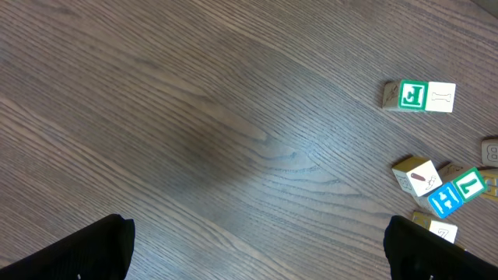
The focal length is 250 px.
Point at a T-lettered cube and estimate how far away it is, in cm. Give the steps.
Pixel: (415, 172)
Edges: (408, 158), (426, 193)
Size in pixels = sqrt((426 - 408)^2 + (193 - 158)^2) = 39 px
Real size: about 4.2 cm
Distance from the camera = focal length * real size / size in pixels = 250 * 4.2 / 39 = 26.9 cm
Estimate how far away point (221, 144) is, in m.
0.295
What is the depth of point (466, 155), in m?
0.301
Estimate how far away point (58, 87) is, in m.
0.286
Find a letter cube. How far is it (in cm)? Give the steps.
Pixel: (443, 201)
Edges: (426, 209), (455, 189)
Size in pixels = sqrt((455 - 426)^2 + (209 - 189)^2) = 35 px
Real size: about 3.7 cm
Distance from the camera = focal length * real size / size in pixels = 250 * 3.7 / 35 = 26.4 cm
